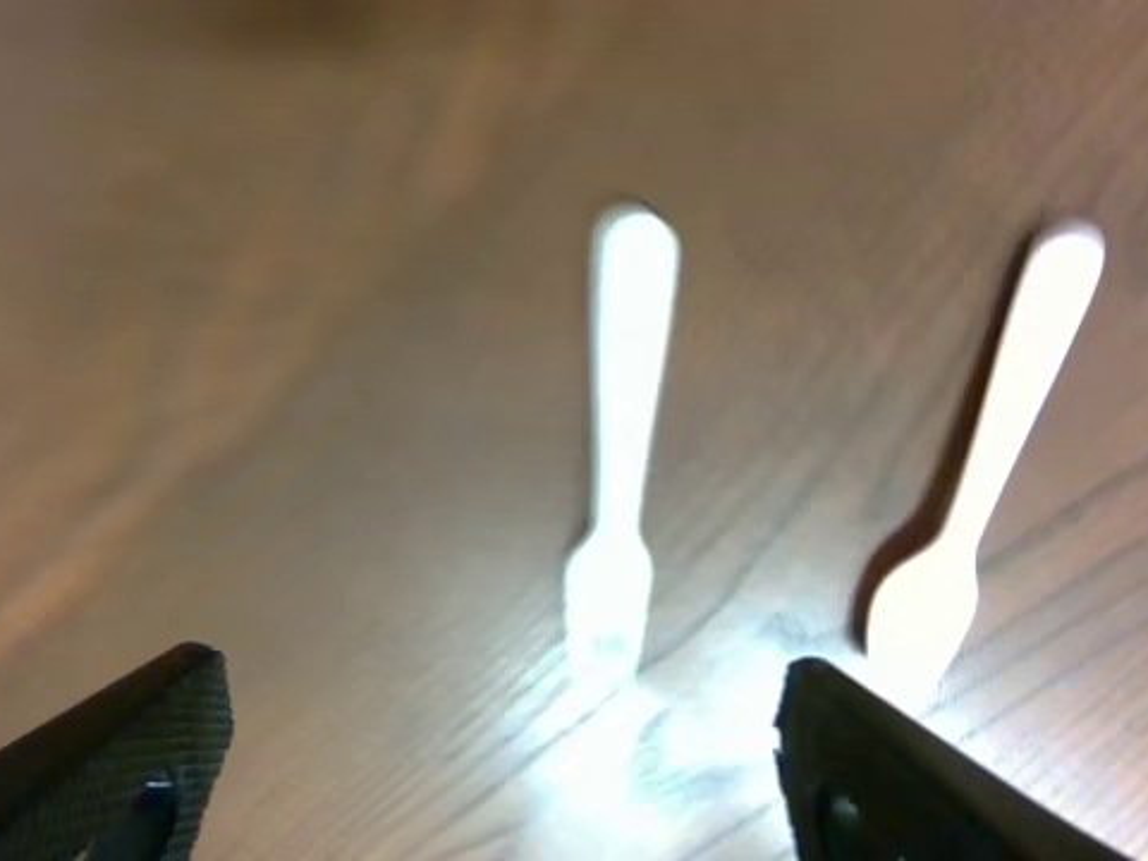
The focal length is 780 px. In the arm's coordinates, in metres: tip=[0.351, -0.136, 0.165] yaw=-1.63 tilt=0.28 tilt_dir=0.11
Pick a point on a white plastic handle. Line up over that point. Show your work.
White plastic handle: pixel (634, 261)
Spot straight below the gripper: (523, 452)
Gap right in the picture ~ 0.034 m
Gap up in the picture ~ 0.064 m
Picture right, in the arm's axes = (cos(yaw), sin(yaw)) = (cos(-1.63), sin(-1.63)) = (-0.059, -0.998)
Picture up, in the arm's axes = (-sin(yaw), cos(yaw)) = (0.998, -0.059)
Move = gap right * picture right + gap up * picture up = 0.034 * (-0.059, -0.998) + 0.064 * (0.998, -0.059) = (0.062, -0.038) m
New position = tip + move = (0.351, -0.136) + (0.062, -0.038) = (0.413, -0.174) m
Distance to move = sqrt(0.062**2 + (-0.038)**2) = 0.073 m
Lined up before the move (within 0.02 m)? 0.073 >= 0.02, so no
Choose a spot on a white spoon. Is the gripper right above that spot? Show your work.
White spoon: pixel (926, 594)
Spot straight below the gripper: (523, 452)
Gap right in the picture ~ 0.138 m
Gap up in the picture ~ -0.046 m
Picture right, in the arm's axes = (cos(yaw), sin(yaw)) = (cos(-1.63), sin(-1.63)) = (-0.059, -0.998)
Picture up, in the arm's axes = (-sin(yaw), cos(yaw)) = (0.998, -0.059)
Move = gap right * picture right + gap up * picture up = 0.138 * (-0.059, -0.998) + (-0.046) * (0.998, -0.059) = (-0.054, -0.135) m
New position = tip + move = (0.351, -0.136) + (-0.054, -0.135) = (0.297, -0.271) m
Distance to move = sqrt((-0.054)**2 + (-0.135)**2) = 0.145 m
Lined up (within 0.02 m)? 0.145 >= 0.02, so no
